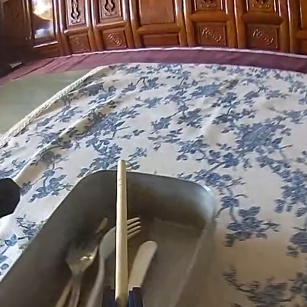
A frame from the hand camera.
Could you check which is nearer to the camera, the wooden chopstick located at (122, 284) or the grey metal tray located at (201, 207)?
The wooden chopstick.
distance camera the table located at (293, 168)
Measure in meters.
0.314 meters.
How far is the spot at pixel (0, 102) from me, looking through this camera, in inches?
28.6 inches.
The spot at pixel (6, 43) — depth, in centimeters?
175.0 centimeters.
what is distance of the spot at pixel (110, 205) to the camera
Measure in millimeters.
278 millimeters.
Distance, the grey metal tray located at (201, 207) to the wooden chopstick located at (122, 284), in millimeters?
132 millimeters.
